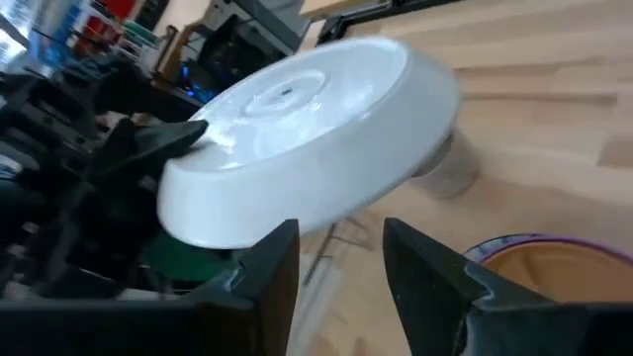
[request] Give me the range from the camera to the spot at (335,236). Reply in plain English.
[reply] The camera sees the spot at (335,236) at a depth of 577 millimeters.
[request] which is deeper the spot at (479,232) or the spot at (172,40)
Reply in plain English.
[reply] As for the spot at (479,232) and the spot at (172,40), the farther away is the spot at (172,40).
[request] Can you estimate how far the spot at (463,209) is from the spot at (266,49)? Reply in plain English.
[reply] The spot at (266,49) and the spot at (463,209) are 2401 millimeters apart.
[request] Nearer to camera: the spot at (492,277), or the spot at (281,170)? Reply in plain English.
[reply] Between the spot at (281,170) and the spot at (492,277), the nearer to the camera turns out to be the spot at (492,277).
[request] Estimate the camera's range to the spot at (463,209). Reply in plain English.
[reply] Measured from the camera, the spot at (463,209) is 435 millimeters away.
